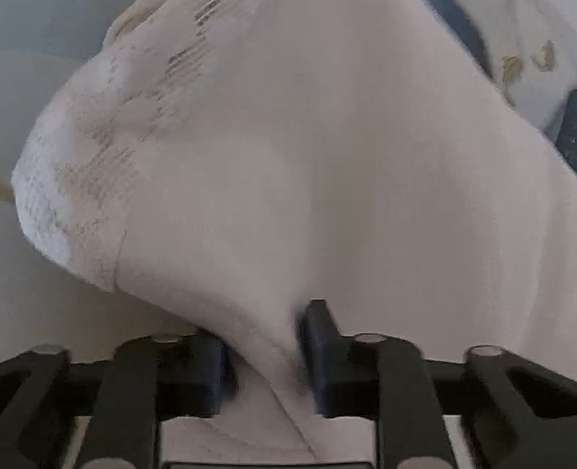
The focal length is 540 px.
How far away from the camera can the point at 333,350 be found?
4.18 inches

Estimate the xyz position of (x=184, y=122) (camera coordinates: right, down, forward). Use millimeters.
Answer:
(-23, -24, 116)

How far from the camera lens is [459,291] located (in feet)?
0.55

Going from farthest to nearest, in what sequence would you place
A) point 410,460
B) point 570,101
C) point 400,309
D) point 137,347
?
point 570,101
point 400,309
point 137,347
point 410,460

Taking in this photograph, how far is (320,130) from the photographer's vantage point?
5.52 inches

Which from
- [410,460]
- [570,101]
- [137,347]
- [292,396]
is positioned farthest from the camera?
[570,101]

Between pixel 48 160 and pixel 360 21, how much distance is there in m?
0.10

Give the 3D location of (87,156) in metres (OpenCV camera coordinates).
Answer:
(-0.042, -0.016, 0.106)

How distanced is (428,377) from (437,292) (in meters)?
0.08

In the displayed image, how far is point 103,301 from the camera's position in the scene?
5.81 inches

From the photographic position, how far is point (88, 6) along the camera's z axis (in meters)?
0.15

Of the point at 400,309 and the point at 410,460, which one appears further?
the point at 400,309

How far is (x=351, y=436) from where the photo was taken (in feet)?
0.46

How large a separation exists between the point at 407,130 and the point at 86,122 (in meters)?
0.09

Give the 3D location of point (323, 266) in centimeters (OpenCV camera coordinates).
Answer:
(0.9, 0.8, 13.9)

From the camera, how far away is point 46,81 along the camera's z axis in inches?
5.62

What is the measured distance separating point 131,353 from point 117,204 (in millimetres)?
30

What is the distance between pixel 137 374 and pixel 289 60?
3.44 inches

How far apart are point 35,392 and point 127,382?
0.02m

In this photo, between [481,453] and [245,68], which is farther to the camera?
[245,68]

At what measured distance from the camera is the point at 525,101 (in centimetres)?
29.0

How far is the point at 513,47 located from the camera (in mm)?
294

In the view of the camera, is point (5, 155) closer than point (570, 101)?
Yes
